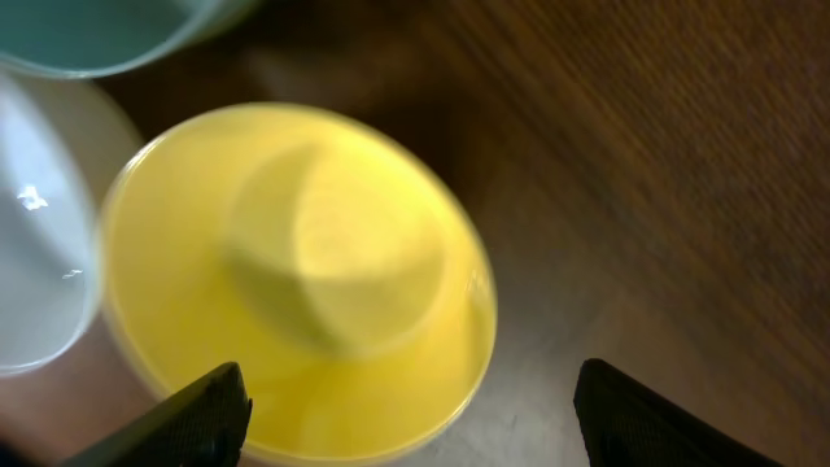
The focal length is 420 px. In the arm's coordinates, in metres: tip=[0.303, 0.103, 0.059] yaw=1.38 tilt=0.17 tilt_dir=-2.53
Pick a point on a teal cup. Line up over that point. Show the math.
Teal cup: at (68, 38)
Spot straight below the gripper: (436, 266)
Error right in the picture ~ -0.109 m
Error up in the picture ~ 0.077 m
Picture right, in the arm's axes = (cos(yaw), sin(yaw)) = (cos(1.38), sin(1.38)) = (0.190, 0.982)
Picture up, in the arm's axes = (-sin(yaw), cos(yaw)) = (-0.982, 0.190)
Move = error right * picture right + error up * picture up = -0.109 * (0.190, 0.982) + 0.077 * (-0.982, 0.190) = (-0.096, -0.092) m
Goal = tip + move = (0.303, 0.103) + (-0.096, -0.092) = (0.207, 0.011) m
Length of the move = sqrt((-0.096)**2 + (-0.092)**2) = 0.133 m
Lined up to begin with (within 0.02 m)? 0.133 >= 0.02, so no
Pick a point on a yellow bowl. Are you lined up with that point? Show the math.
Yellow bowl: at (298, 267)
Spot straight below the gripper: (436, 266)
Error right in the picture ~ -0.055 m
Error up in the picture ~ -0.006 m
Picture right, in the arm's axes = (cos(yaw), sin(yaw)) = (cos(1.38), sin(1.38)) = (0.190, 0.982)
Picture up, in the arm's axes = (-sin(yaw), cos(yaw)) = (-0.982, 0.190)
Move = error right * picture right + error up * picture up = -0.055 * (0.190, 0.982) + (-0.006) * (-0.982, 0.190) = (-0.005, -0.055) m
Goal = tip + move = (0.303, 0.103) + (-0.005, -0.055) = (0.298, 0.048) m
Length of the move = sqrt((-0.005)**2 + (-0.055)**2) = 0.055 m
Lined up (within 0.02 m)? 0.055 >= 0.02, so no
